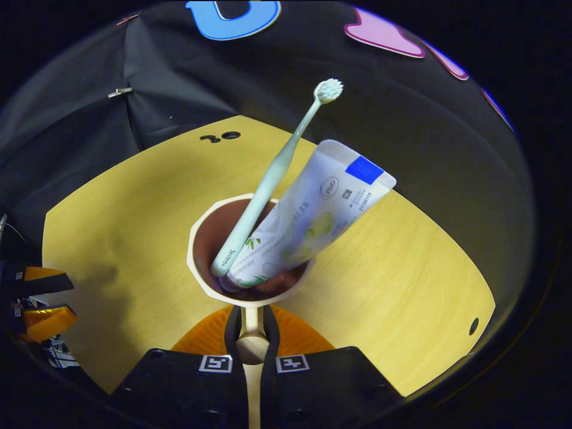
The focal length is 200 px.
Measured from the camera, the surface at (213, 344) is 2.7 inches away.
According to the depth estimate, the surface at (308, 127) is 17.5 inches from the camera.
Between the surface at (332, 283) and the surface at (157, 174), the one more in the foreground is the surface at (332, 283).
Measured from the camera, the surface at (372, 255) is 10.9 inches away.
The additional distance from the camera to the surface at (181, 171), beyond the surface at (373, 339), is 7.2 inches.
